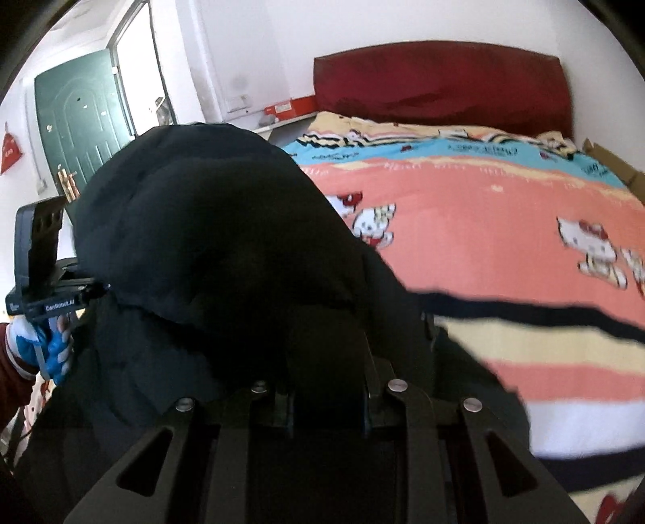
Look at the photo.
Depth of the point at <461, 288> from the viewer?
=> 10.6 inches
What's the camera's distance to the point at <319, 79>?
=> 44.3 inches
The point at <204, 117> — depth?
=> 37.5 inches
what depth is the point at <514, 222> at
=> 13.4 inches
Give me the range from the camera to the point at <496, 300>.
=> 9.4 inches
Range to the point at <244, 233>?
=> 4.0 inches
